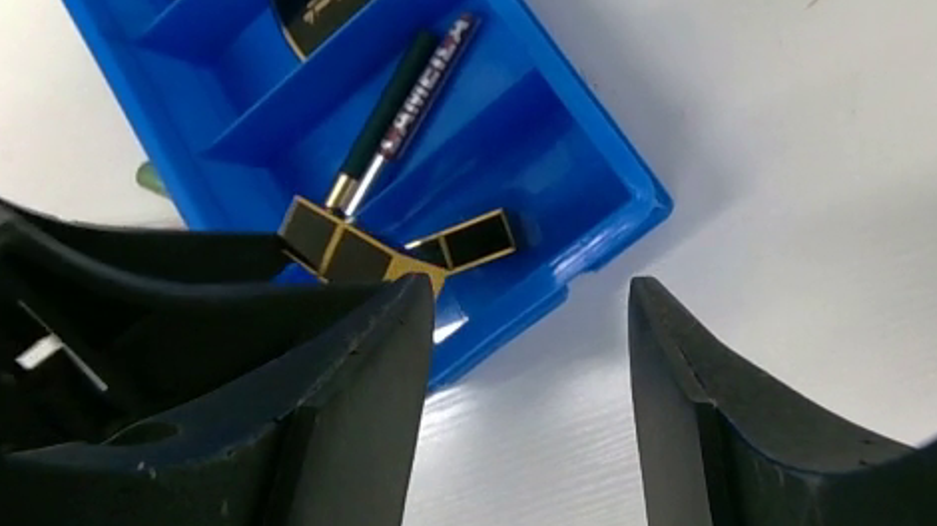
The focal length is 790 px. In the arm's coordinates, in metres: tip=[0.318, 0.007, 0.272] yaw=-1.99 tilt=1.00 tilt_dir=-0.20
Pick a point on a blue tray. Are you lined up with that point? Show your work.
Blue tray: pixel (246, 128)
Spot straight below the gripper: (712, 277)
Error right in the image: about -0.236 m
Error up in the image: about 0.077 m
Image right, in the arm's axes = (cos(yaw), sin(yaw)) = (cos(-1.99), sin(-1.99)) = (-0.407, -0.913)
Image up, in the arm's axes = (-sin(yaw), cos(yaw)) = (0.913, -0.407)
Move = error right * image right + error up * image up = -0.236 * (-0.407, -0.913) + 0.077 * (0.913, -0.407) = (0.166, 0.184) m
Target = tip + move = (0.318, 0.007) + (0.166, 0.184) = (0.484, 0.191) m
Length of the move = sqrt(0.166^2 + 0.184^2) = 0.248 m
Lined up (within 0.02 m)? 0.248 >= 0.02, so no
